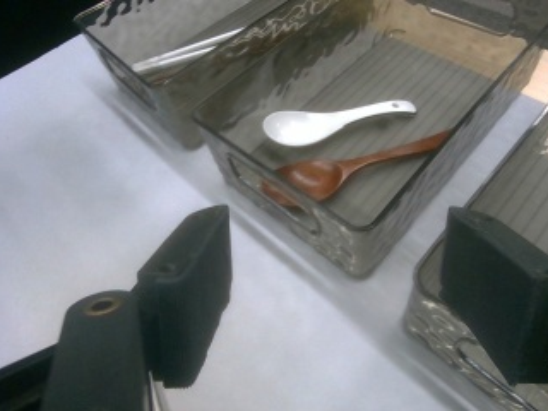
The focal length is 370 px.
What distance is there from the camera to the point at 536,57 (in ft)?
0.93

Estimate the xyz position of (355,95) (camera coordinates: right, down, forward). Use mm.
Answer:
(77, -104, 345)

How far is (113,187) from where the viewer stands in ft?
1.12

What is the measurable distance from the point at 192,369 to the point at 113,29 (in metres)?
0.40

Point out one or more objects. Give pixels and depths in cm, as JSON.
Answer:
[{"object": "wooden spoon", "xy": [351, 166], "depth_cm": 28.5}, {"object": "white spoon", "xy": [317, 125], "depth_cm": 31.5}]

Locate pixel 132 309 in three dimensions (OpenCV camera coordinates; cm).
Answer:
(-2.5, 1.8, 6.7)

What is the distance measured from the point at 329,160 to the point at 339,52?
0.11 m

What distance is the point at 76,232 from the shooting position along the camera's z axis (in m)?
0.32

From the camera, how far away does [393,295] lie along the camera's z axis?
0.24 metres

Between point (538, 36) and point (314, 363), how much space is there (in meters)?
0.27

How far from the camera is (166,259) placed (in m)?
0.07

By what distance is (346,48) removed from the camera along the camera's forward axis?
1.143 ft

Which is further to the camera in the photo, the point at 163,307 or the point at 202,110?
the point at 202,110

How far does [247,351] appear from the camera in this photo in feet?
0.80

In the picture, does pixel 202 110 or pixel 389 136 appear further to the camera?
pixel 389 136

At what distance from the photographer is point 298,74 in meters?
0.32

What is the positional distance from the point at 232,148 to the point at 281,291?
104 mm

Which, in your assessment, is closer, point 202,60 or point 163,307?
point 163,307
